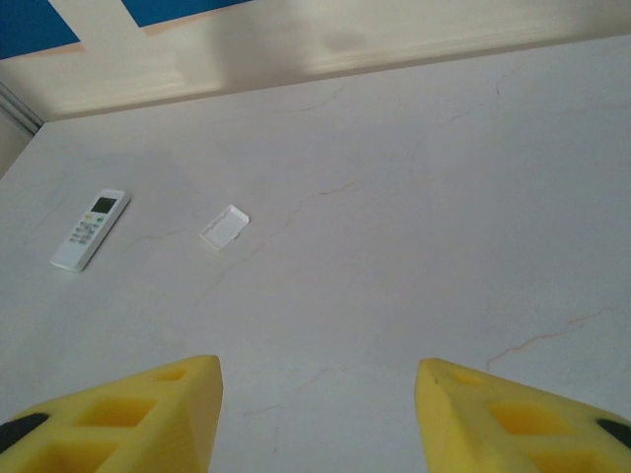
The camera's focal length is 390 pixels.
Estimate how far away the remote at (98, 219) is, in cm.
53.6
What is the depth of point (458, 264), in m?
0.368
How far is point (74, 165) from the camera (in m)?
0.680
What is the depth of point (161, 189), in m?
0.566
